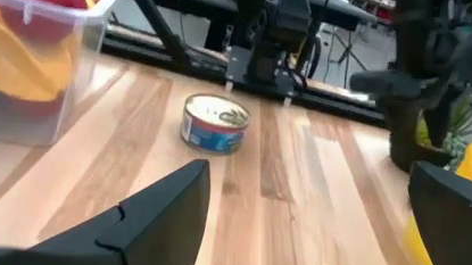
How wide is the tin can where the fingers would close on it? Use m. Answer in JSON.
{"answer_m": 0.077}
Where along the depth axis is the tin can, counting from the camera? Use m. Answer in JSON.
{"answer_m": 0.452}
